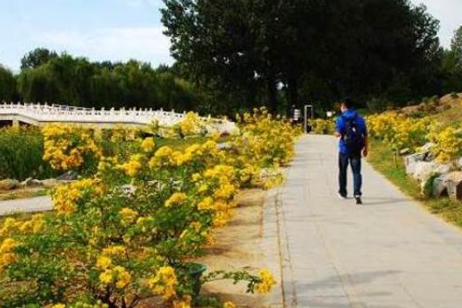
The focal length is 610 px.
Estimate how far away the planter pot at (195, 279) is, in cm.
452.0
